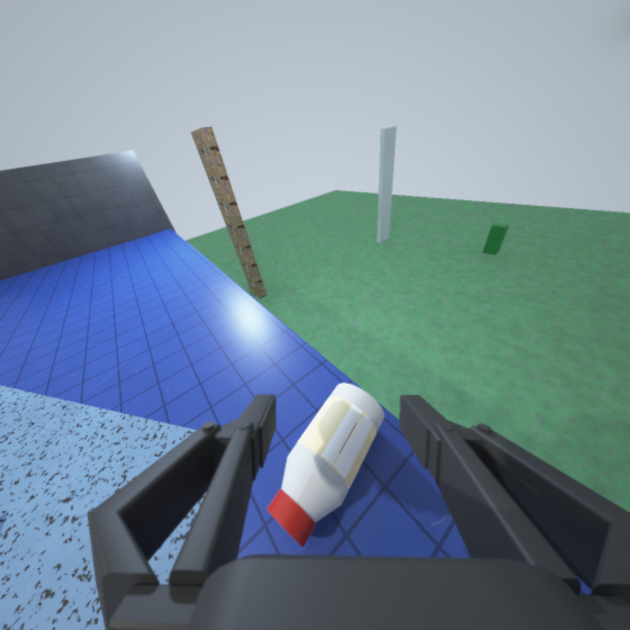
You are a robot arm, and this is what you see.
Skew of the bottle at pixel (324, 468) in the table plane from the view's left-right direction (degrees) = 54
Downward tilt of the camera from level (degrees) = 38
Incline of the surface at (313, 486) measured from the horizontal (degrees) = 35
